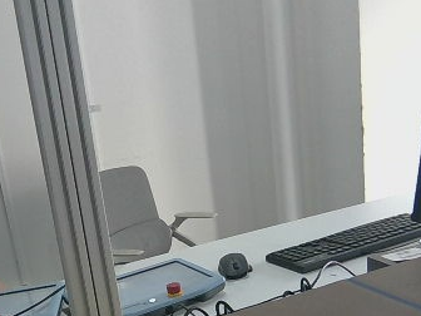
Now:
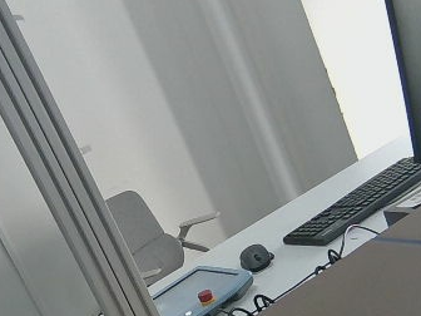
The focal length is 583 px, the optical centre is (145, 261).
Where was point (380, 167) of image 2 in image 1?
[380, 215]
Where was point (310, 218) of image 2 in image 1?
[298, 244]
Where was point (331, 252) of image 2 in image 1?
[304, 281]
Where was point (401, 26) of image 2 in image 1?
out of view
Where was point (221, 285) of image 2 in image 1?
[192, 282]
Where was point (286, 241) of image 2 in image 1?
[268, 258]
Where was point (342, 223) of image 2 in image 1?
[326, 257]
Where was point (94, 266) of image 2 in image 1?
[67, 227]
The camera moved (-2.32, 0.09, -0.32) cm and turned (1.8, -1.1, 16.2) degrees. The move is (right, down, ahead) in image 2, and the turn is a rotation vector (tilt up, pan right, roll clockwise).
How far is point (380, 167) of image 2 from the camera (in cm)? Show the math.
Same point in image 1: (380, 215)
Lens distortion: small
With the camera's turn undone = (380, 215) rotated by (-1.8, 1.1, -16.2) degrees = (372, 167)
Shift in x = 372 - 380 = -8 px, too small to triangulate
Estimated depth ≈ 161.1 cm
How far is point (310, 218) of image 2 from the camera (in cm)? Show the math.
Same point in image 1: (298, 244)
Lens distortion: small
With the camera's turn undone = (298, 244) rotated by (-1.8, 1.1, -16.2) degrees = (301, 218)
Shift in x = 301 - 310 = -9 px, too small to triangulate
Estimated depth ≈ 144.5 cm
